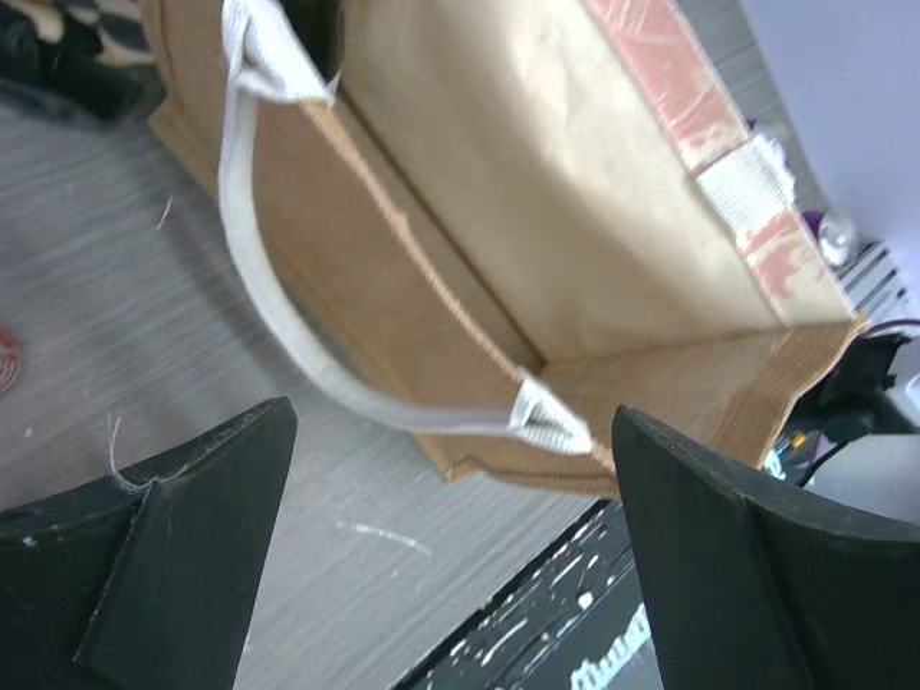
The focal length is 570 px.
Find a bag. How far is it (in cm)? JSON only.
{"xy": [575, 216], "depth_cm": 33.6}
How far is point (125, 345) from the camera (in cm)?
36.1
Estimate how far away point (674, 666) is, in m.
0.106
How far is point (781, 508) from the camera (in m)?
0.080
